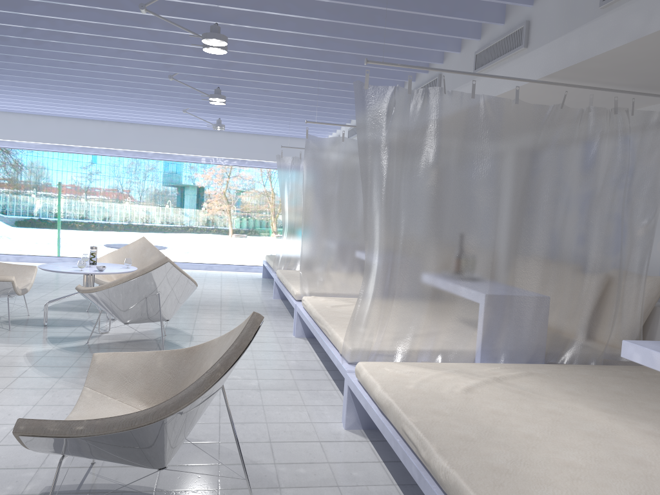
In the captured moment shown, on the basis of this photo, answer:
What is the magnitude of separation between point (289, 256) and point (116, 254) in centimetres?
217

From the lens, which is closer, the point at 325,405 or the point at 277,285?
the point at 325,405

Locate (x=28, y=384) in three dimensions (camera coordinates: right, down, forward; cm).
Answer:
(-184, 83, 348)

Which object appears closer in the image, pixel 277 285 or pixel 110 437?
pixel 110 437

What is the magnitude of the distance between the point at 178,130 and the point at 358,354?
7645 mm

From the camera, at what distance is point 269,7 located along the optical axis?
148 inches

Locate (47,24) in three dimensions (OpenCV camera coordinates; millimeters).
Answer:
(-2220, -1749, 4490)

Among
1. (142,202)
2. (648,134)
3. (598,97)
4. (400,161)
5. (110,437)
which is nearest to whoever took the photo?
(110,437)

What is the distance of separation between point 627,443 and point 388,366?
3.83ft

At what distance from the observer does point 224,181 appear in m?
11.7

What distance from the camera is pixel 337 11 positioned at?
3.86 m

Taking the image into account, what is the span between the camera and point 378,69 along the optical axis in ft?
17.6

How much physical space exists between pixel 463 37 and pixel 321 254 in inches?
88.8

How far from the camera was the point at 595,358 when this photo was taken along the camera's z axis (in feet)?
11.0

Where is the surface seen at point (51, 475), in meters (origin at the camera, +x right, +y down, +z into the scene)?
(-1.15, 0.95, 2.36)

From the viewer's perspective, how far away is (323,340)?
387cm

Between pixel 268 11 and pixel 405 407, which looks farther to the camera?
pixel 268 11

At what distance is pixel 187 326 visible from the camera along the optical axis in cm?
542

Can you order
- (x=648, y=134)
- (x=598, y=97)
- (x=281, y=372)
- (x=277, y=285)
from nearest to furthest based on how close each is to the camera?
1. (x=648, y=134)
2. (x=598, y=97)
3. (x=281, y=372)
4. (x=277, y=285)

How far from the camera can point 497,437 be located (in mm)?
2032

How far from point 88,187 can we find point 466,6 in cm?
946

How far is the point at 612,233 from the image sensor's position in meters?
3.32

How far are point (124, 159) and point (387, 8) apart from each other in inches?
352
